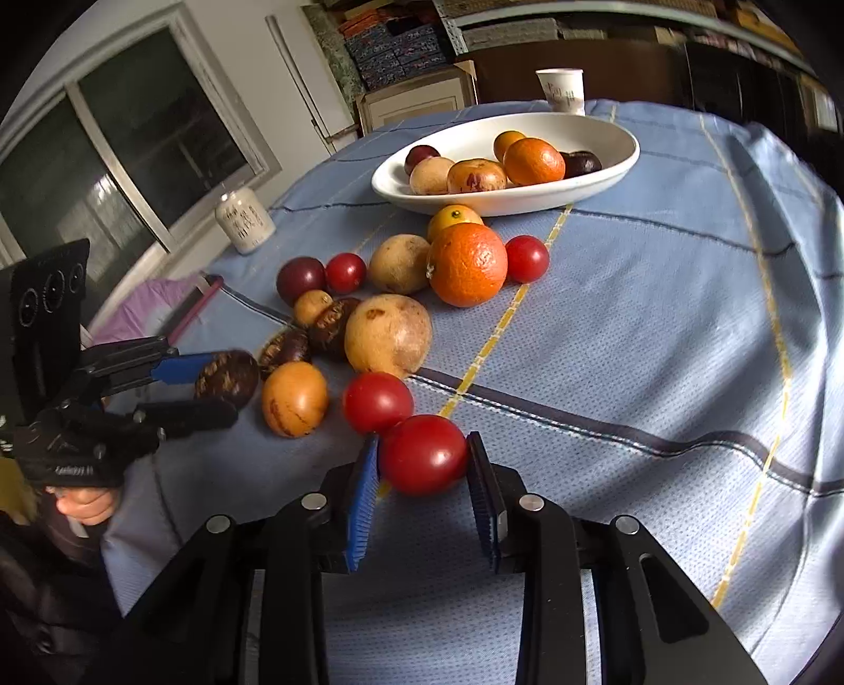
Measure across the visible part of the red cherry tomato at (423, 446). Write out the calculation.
Physical span ≈ 2.9 cm
Edges: (423, 414), (423, 495)
Span in pixels = 495 - 414 = 81 px
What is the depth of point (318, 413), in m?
0.15
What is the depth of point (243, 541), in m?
0.07
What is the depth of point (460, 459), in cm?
11.0
